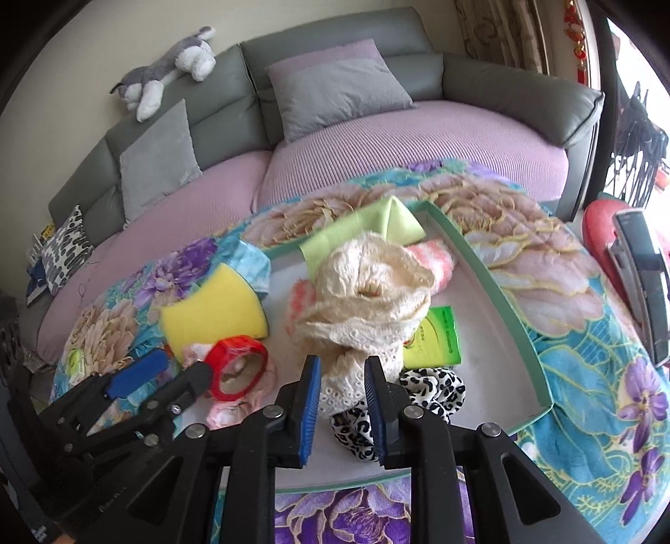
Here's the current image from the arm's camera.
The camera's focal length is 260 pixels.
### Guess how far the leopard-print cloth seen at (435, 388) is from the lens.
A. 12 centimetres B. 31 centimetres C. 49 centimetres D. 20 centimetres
A

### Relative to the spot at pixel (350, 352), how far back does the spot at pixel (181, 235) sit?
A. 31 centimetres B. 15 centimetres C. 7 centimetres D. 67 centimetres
A

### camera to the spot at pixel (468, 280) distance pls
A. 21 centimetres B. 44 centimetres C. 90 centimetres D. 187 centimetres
A

